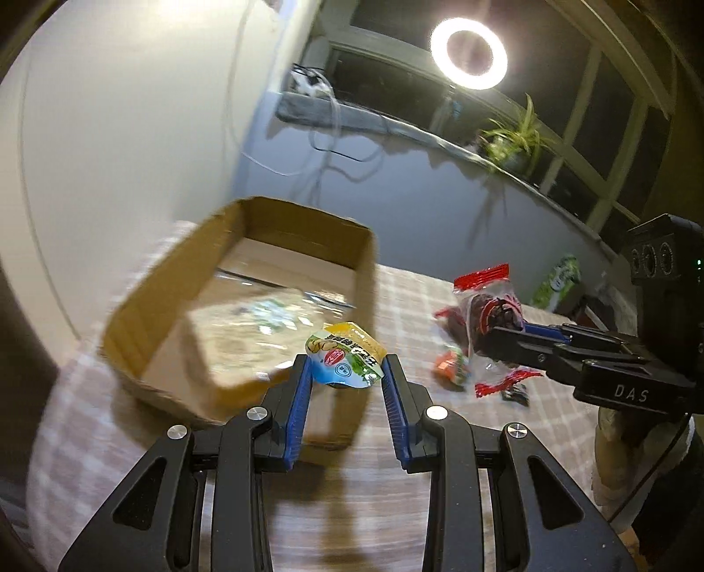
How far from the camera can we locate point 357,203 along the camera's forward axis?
72.6 cm

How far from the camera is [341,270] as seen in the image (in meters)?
0.34

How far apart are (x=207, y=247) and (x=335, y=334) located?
0.19 m

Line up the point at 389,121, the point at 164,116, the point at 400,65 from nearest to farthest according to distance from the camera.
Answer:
the point at 164,116
the point at 389,121
the point at 400,65

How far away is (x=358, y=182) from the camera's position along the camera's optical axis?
68.8 centimetres

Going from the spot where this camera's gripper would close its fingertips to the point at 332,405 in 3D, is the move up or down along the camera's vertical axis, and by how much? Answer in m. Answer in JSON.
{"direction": "down", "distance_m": 0.052}

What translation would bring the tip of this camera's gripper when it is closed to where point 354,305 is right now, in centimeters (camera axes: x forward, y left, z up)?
(15.5, -0.8, 2.1)

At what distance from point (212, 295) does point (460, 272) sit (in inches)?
32.28

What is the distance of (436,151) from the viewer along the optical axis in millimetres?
628

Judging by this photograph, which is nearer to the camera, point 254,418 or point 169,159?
point 254,418

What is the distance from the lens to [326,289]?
11.80 inches

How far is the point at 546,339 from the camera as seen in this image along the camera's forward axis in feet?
0.39

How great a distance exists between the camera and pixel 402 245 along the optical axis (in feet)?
2.65

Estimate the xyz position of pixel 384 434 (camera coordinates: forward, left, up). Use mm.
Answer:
(193, -30, -112)

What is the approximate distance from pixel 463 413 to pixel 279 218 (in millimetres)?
302

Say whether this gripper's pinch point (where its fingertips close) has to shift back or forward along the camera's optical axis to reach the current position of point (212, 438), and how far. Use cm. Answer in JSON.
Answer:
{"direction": "back", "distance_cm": 6.3}

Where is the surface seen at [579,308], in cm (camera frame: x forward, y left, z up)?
(83.8, -98.9, -6.9)

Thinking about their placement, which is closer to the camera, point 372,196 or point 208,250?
point 208,250

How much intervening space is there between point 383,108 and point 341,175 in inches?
33.23

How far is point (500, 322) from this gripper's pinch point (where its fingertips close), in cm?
9.7

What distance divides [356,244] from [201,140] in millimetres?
304

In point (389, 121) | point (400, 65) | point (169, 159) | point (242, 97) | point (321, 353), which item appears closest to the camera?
point (321, 353)

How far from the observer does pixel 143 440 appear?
12.6 cm

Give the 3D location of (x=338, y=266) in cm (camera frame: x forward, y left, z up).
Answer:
(34.1, 1.1, 3.2)

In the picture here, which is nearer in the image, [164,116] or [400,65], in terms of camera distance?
[164,116]

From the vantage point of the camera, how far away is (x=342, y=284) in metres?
0.32

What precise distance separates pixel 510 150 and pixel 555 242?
437 millimetres
